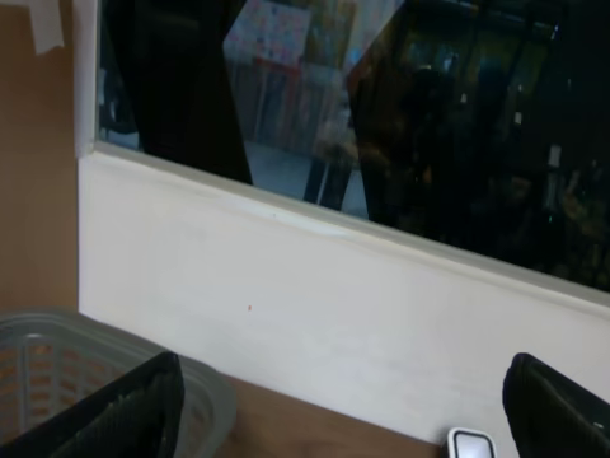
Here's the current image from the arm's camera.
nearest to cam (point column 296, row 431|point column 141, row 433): Point column 141, row 433.
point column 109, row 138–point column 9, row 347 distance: 15.4in.
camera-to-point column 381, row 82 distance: 24.1in.
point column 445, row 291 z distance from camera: 25.9in.
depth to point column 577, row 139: 22.6in.
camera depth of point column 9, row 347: 19.1in.
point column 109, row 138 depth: 29.4in.
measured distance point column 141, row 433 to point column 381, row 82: 23.9in.
